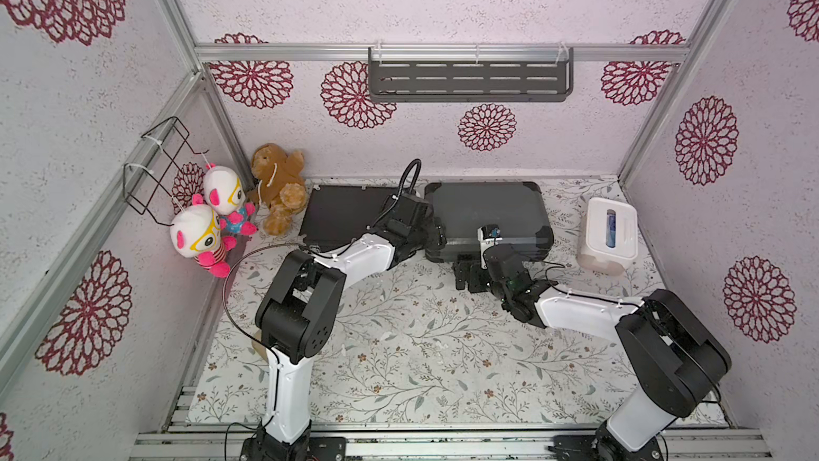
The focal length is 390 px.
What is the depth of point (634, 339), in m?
0.481
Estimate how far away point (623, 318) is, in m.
0.509
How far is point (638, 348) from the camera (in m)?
0.482
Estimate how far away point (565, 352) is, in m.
0.896
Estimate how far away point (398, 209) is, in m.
0.788
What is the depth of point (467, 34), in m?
0.936
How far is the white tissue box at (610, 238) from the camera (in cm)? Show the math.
Edge pixels: (603, 275), (616, 201)
Real size ≈ 20.6 cm
Apparent size = √((616 − 603)² + (275 − 201)²) = 75 px
Distance from the camera = focal length × real size ÷ apparent size = 390 × 20.6 ÷ 75 = 107.1 cm
